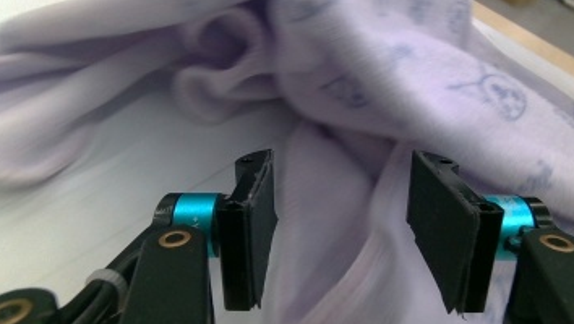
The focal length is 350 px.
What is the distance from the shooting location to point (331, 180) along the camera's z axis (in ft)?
0.499

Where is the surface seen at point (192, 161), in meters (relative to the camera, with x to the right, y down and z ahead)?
(-0.041, 0.000, 0.158)

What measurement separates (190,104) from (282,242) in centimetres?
8.6

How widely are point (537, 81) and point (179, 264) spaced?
0.319m

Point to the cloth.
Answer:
[419, 63]

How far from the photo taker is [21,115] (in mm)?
125

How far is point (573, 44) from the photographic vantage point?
6.577 feet

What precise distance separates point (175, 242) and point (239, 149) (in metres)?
0.100

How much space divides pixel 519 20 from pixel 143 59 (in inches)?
100.05

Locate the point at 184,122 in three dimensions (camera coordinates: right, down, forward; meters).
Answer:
(-0.049, -0.019, 0.172)

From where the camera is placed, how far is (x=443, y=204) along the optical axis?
80mm

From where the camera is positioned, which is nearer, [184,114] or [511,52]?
[184,114]

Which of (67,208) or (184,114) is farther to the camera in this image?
(184,114)

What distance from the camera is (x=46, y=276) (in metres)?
0.118

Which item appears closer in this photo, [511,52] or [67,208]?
[67,208]

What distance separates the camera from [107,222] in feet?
0.438

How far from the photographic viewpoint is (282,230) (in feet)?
0.442

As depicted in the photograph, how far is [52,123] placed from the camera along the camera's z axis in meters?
0.134
